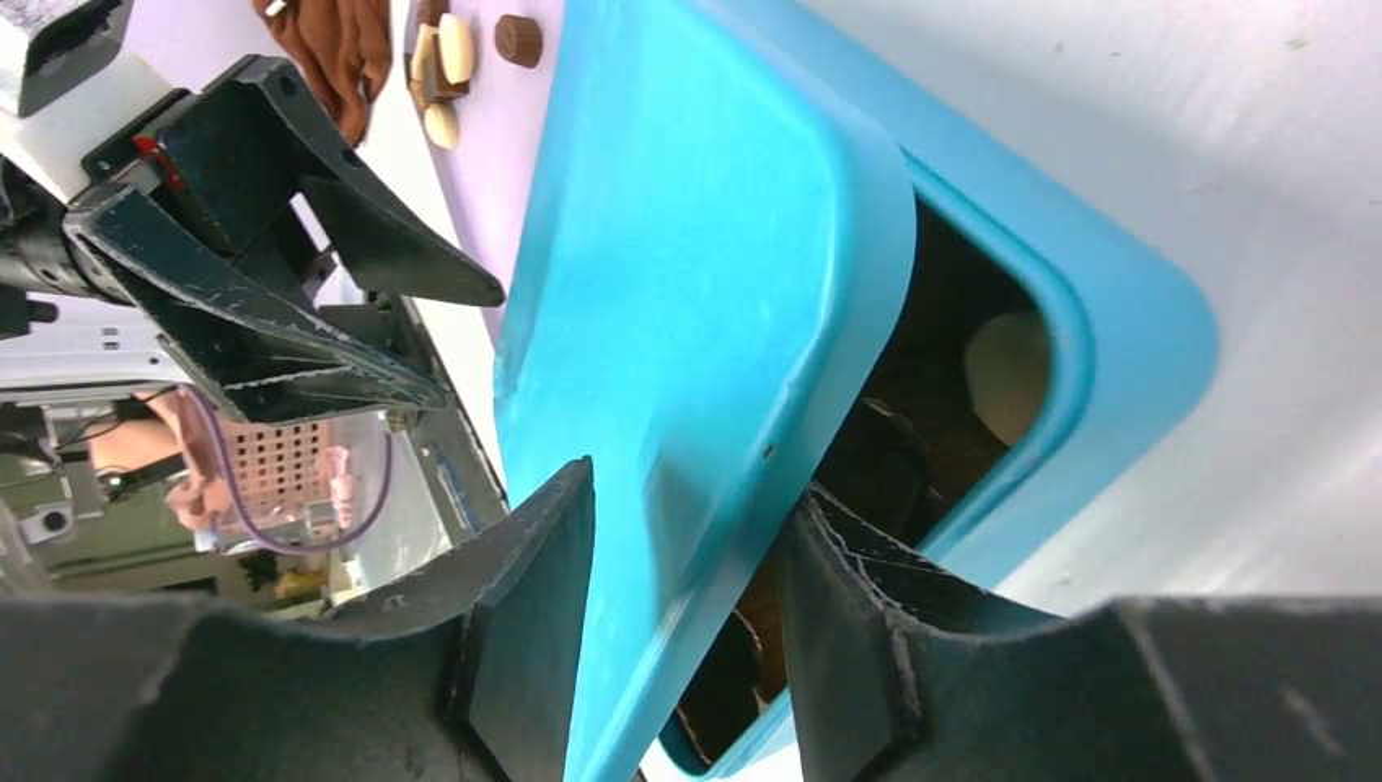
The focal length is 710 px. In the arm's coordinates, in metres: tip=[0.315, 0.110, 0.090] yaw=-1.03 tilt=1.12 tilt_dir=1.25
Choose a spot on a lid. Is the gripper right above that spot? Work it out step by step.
Lid: at (713, 272)
Going straight down, the gripper lands at: (679, 472)
Gap right in the image ≈ 0.013 m
Gap up in the image ≈ 0.041 m
Image right, in the arm's axes = (cos(yaw), sin(yaw)) = (cos(-1.03), sin(-1.03)) = (0.515, -0.857)
Image up, in the arm's axes = (-sin(yaw), cos(yaw)) = (0.857, 0.515)
Move = gap right * image right + gap up * image up = 0.013 * (0.515, -0.857) + 0.041 * (0.857, 0.515) = (0.042, 0.010) m
Goal = tip + move = (0.315, 0.110) + (0.042, 0.010) = (0.357, 0.120) m
Distance to move = sqrt(0.042^2 + 0.010^2) = 0.043 m
Lined up (within 0.02 m)? 0.043 >= 0.02, so no
